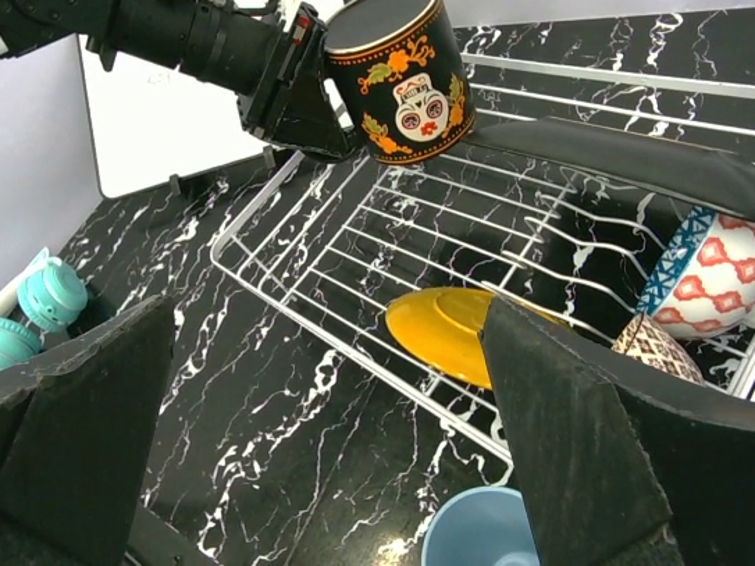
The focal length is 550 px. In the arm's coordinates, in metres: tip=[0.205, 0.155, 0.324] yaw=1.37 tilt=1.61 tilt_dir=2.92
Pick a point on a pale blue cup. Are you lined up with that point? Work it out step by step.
Pale blue cup: pixel (480, 530)
Going straight down, the gripper lands at: (501, 530)
Error right in the picture ≈ -0.012 m
Error up in the picture ≈ 0.001 m
Picture right, in the arm's axes = (cos(yaw), sin(yaw)) = (cos(1.37), sin(1.37)) = (0.199, 0.980)
Picture up, in the arm's axes = (-sin(yaw), cos(yaw)) = (-0.980, 0.199)
Move = error right · picture right + error up · picture up = -0.012 · (0.199, 0.980) + 0.001 · (-0.980, 0.199) = (-0.003, -0.012) m
New position = tip + move = (0.205, 0.155) + (-0.003, -0.012) = (0.202, 0.143) m
Length of the move = √((-0.003)² + (-0.012)²) = 0.012 m
Lined up (within 0.02 m)? 0.012 < 0.02, so yes
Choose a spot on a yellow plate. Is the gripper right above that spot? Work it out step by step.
Yellow plate: pixel (437, 323)
Going straight down, the gripper lands at: (501, 530)
Error right in the picture ≈ -0.008 m
Error up in the picture ≈ 0.115 m
Picture right, in the arm's axes = (cos(yaw), sin(yaw)) = (cos(1.37), sin(1.37)) = (0.199, 0.980)
Picture up, in the arm's axes = (-sin(yaw), cos(yaw)) = (-0.980, 0.199)
Move = error right · picture right + error up · picture up = -0.008 · (0.199, 0.980) + 0.115 · (-0.980, 0.199) = (-0.114, 0.015) m
New position = tip + move = (0.205, 0.155) + (-0.114, 0.015) = (0.091, 0.170) m
Length of the move = √((-0.114)² + 0.015²) = 0.115 m
Lined up (within 0.02 m)? 0.115 ≥ 0.02, so no
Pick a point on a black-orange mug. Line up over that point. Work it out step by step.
Black-orange mug: pixel (396, 71)
Going straight down, the gripper lands at: (501, 530)
Error right in the picture ≈ 0.012 m, after correcting for the viewing angle (in raw pixels, the point is left of the landing spot)
Error up in the picture ≈ 0.270 m
Picture right, in the arm's axes = (cos(yaw), sin(yaw)) = (cos(1.37), sin(1.37)) = (0.199, 0.980)
Picture up, in the arm's axes = (-sin(yaw), cos(yaw)) = (-0.980, 0.199)
Move = error right · picture right + error up · picture up = 0.012 · (0.199, 0.980) + 0.270 · (-0.980, 0.199) = (-0.262, 0.065) m
New position = tip + move = (0.205, 0.155) + (-0.262, 0.065) = (-0.057, 0.220) m
Length of the move = √((-0.262)² + 0.065²) = 0.270 m
Already lined up (within 0.02 m)? 0.270 ≥ 0.02, so no
